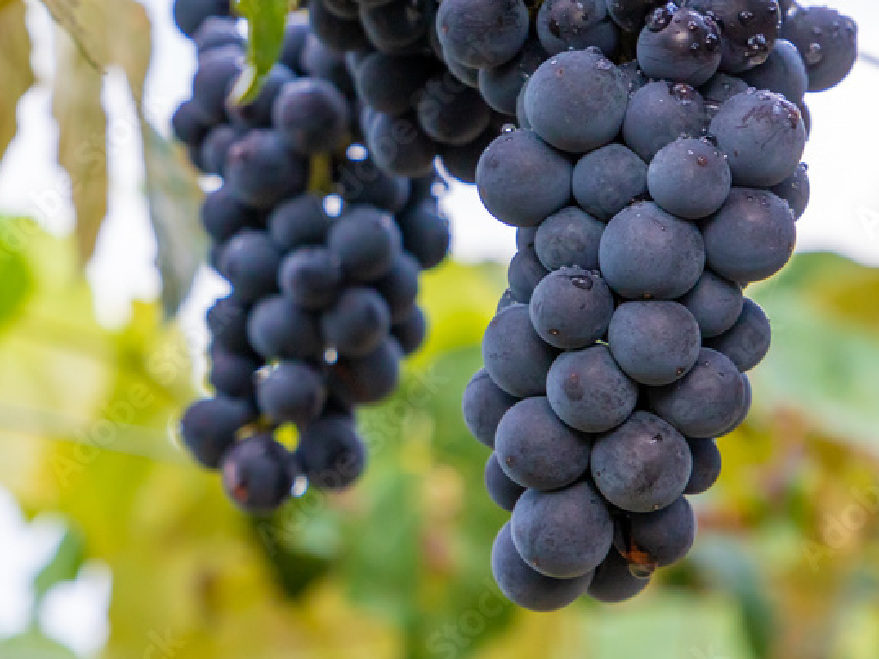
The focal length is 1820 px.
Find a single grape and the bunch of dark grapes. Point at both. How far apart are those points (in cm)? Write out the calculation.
Single grape: at (575, 102), depth ≈ 31.7 cm
Bunch of dark grapes: at (624, 215), depth ≈ 31.3 cm
Gap across the image ≈ 2.1 cm
Depth gap = 31.7 − 31.3 = 0.4 cm
Straight-line distance = √(gap across the image² + depth gap²) = √(2.1² + 0.4²) = 2.1 cm
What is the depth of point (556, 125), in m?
0.318
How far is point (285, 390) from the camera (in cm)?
42.2
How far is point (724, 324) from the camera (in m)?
0.316
